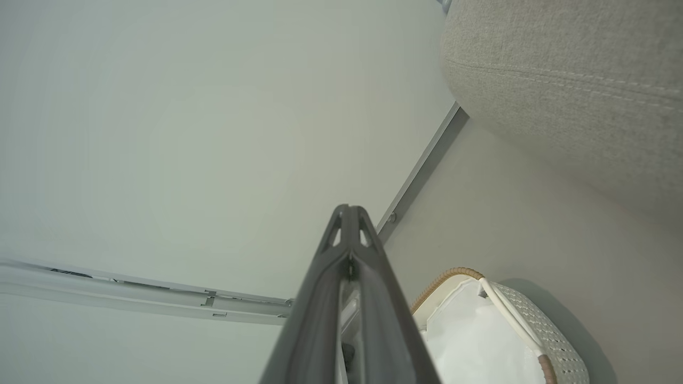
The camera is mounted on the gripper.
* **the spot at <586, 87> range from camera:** 16.0 cm
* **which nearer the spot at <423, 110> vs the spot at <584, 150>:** the spot at <584, 150>
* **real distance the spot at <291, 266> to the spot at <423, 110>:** 59.3 cm
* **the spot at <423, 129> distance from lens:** 65.4 cm
